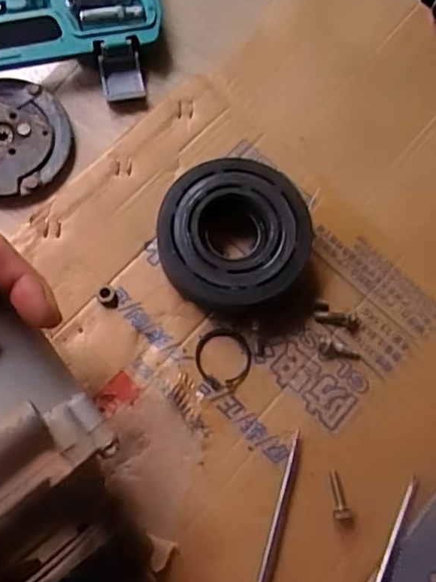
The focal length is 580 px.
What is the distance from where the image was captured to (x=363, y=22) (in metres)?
0.473

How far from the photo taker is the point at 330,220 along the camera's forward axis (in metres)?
0.430

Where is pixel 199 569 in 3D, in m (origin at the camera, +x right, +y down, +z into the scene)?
(-0.012, 0.169, 0.357)

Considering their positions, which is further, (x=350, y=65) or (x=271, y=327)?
(x=350, y=65)

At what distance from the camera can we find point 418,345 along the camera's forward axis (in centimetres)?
40.8

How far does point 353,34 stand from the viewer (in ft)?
1.538

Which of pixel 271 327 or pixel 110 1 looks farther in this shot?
pixel 110 1

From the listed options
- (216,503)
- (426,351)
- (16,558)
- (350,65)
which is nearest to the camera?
(16,558)

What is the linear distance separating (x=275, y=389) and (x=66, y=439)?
169 mm

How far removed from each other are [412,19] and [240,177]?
0.218 meters

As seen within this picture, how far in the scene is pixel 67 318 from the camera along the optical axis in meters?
0.398

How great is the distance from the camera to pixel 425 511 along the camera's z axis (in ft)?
1.239

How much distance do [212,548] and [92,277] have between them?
0.630 ft

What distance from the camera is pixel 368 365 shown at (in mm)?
401

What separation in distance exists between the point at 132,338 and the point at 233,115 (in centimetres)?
19.0

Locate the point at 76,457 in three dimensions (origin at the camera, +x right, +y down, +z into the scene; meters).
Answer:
(-0.065, 0.076, 0.262)

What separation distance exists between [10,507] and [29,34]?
1.143 feet

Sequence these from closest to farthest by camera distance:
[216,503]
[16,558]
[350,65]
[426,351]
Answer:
1. [16,558]
2. [216,503]
3. [426,351]
4. [350,65]

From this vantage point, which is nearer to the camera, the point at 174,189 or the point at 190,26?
the point at 174,189

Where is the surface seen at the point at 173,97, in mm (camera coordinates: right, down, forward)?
(-35, -152, 444)

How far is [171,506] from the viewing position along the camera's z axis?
0.366 metres

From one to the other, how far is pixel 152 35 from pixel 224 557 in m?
0.380

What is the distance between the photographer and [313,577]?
1.192 feet
